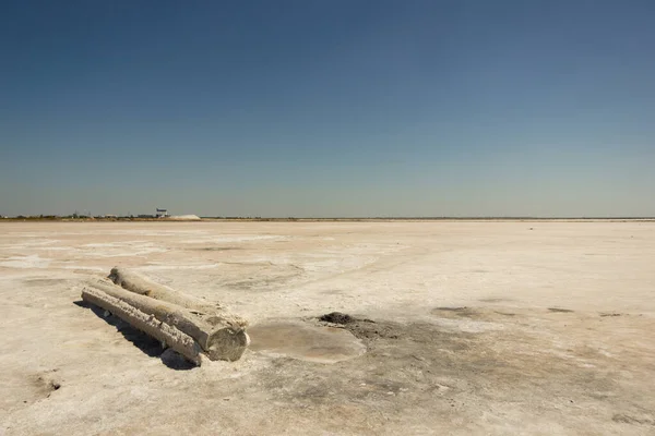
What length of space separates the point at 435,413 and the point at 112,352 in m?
3.91

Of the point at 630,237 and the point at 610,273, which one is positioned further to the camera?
the point at 630,237

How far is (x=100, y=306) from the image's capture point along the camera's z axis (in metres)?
7.68

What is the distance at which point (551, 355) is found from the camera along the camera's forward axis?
511 centimetres

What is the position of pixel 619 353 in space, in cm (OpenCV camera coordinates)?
(339, 158, 511)

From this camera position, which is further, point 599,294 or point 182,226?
point 182,226

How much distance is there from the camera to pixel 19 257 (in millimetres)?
15320

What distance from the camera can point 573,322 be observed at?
667 cm

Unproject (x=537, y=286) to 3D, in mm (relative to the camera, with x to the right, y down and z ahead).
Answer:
(4767, 1548, 9992)

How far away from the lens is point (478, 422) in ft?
11.3

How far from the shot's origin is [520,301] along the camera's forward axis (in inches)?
327

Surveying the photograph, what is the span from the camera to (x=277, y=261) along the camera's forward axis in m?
14.8

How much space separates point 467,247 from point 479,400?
58.9 feet

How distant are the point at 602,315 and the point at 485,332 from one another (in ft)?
7.81

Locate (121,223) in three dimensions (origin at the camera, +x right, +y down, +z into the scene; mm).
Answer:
(-27330, 797, 58500)

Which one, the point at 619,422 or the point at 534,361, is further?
the point at 534,361

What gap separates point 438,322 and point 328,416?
3655 mm

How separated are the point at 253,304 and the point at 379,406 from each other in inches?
184

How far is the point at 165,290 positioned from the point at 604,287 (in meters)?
9.16

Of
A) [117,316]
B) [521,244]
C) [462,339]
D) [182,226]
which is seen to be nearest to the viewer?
[462,339]

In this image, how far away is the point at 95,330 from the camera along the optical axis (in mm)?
6359

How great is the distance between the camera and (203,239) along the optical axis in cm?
2652

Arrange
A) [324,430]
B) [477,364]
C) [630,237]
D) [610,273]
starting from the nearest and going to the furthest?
[324,430]
[477,364]
[610,273]
[630,237]
